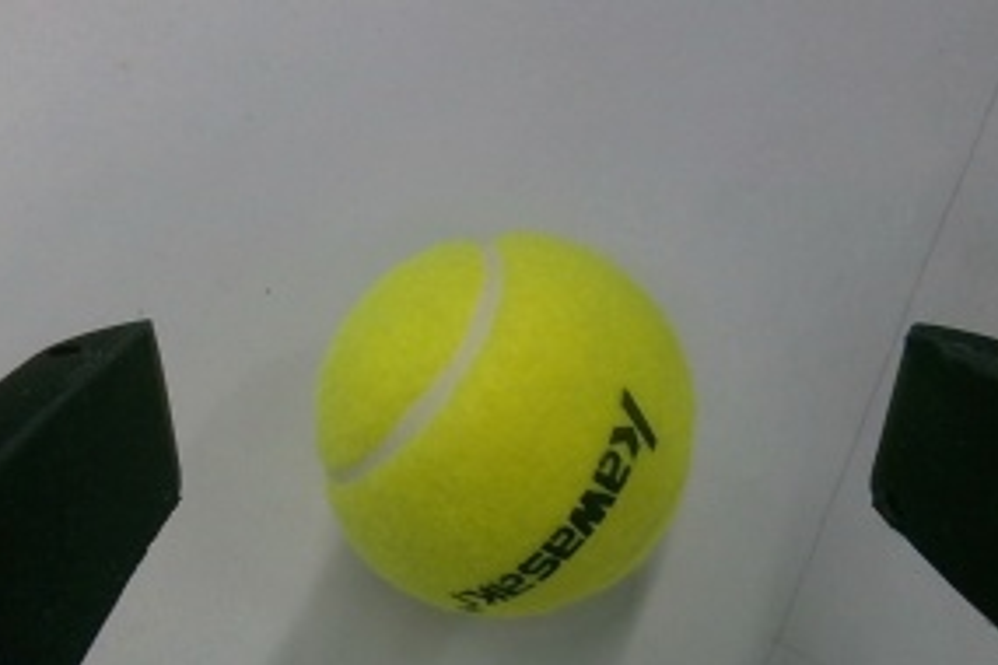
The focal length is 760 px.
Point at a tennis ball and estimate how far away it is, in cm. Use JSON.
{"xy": [506, 390], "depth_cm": 10.5}
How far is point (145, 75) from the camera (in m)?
0.21
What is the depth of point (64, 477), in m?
0.07
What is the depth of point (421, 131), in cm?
20.7
